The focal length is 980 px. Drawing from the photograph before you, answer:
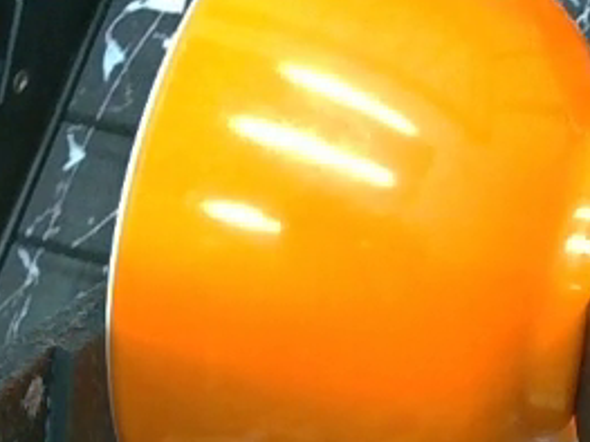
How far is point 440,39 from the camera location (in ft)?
0.426

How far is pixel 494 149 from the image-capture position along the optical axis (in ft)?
0.423

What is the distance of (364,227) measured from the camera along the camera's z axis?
12.2 centimetres

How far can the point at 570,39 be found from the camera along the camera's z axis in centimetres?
14.9

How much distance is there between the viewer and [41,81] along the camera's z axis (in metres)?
0.264

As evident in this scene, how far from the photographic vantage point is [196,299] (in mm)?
123

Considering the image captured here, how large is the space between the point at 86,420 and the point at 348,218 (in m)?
0.040

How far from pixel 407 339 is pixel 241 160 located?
3.1cm

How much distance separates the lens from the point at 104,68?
317mm

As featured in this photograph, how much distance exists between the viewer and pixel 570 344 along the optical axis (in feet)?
0.453

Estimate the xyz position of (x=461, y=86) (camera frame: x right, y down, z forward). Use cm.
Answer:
(2.2, -1.8, 12.8)

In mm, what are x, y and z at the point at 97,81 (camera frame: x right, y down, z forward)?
(-61, -44, 316)

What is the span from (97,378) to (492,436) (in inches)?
2.17

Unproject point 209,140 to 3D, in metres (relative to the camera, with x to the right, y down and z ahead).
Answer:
(-0.010, -0.010, 0.122)

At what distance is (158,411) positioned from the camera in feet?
0.420

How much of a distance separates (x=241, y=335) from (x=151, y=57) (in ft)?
0.680
